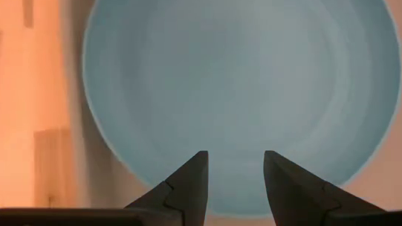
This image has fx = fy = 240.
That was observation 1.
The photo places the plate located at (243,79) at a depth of 22 centimeters.
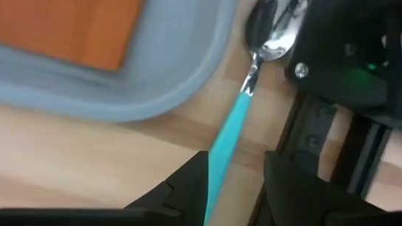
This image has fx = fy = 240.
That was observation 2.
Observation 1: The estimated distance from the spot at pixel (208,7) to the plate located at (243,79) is 8 centimeters.
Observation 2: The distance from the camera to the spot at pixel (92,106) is 14 centimeters.
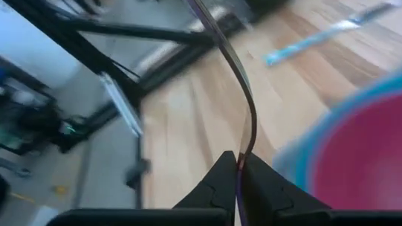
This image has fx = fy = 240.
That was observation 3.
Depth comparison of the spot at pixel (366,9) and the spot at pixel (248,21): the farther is the spot at pixel (248,21).
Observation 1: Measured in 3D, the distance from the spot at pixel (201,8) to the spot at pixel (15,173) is 22 centimeters.
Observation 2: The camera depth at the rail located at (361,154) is 18 centimeters.
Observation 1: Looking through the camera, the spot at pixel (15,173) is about 21 centimeters away.
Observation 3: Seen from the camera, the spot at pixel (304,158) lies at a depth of 21 centimeters.
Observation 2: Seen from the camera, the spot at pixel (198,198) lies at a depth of 8 centimeters.
